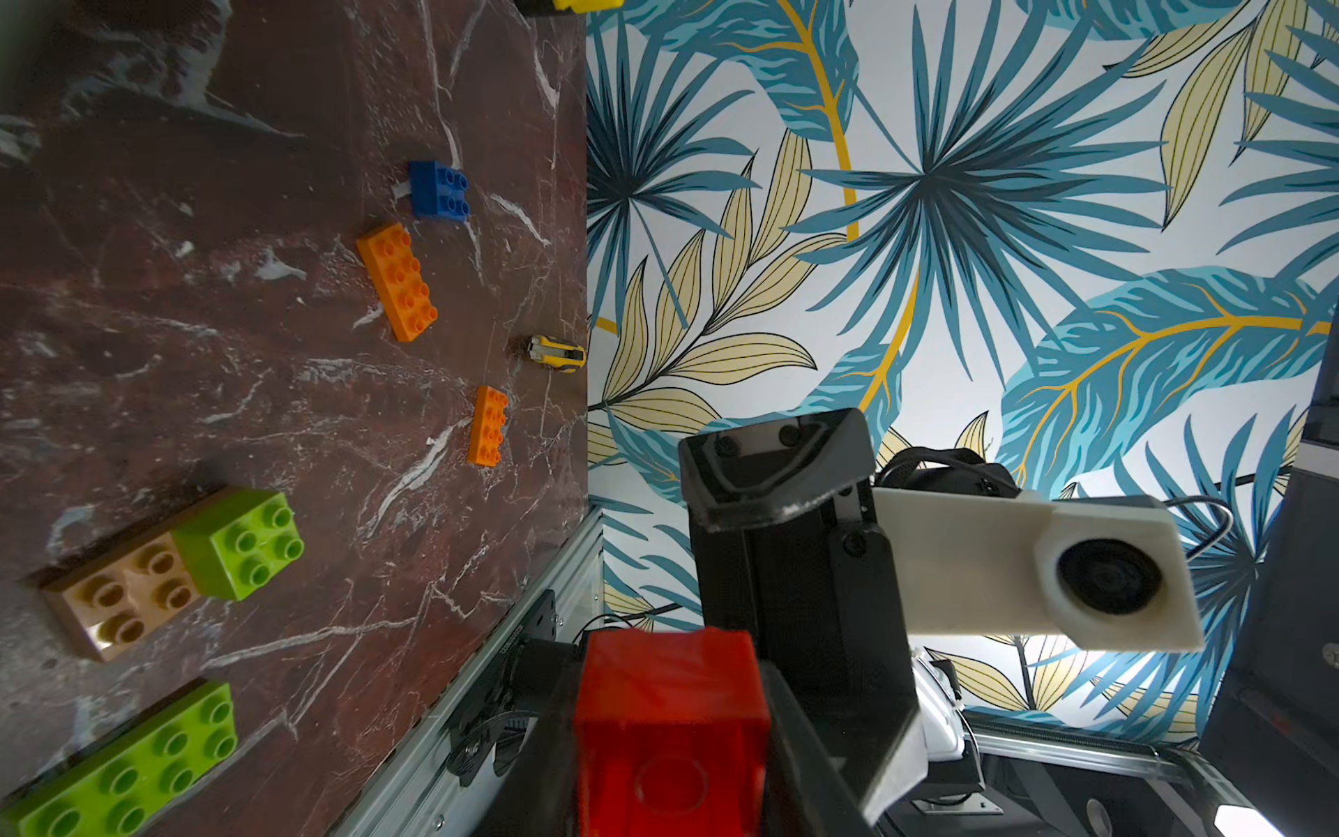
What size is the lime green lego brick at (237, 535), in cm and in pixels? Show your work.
True span ~ 3.9 cm
Edges: (219, 499), (262, 585)
Apparent span = sqrt((262 - 219)**2 + (585 - 499)**2) = 96 px
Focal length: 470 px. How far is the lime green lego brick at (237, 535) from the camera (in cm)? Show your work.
Distance = focal length * true span / apparent span = 470 * 3.9 / 96 = 19.1 cm
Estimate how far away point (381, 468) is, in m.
0.307
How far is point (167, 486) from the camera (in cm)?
19.3
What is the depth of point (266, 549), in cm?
20.5
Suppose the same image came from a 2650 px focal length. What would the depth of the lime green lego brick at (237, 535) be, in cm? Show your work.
Distance = focal length * true span / apparent span = 2650 * 3.9 / 96 = 107.7 cm
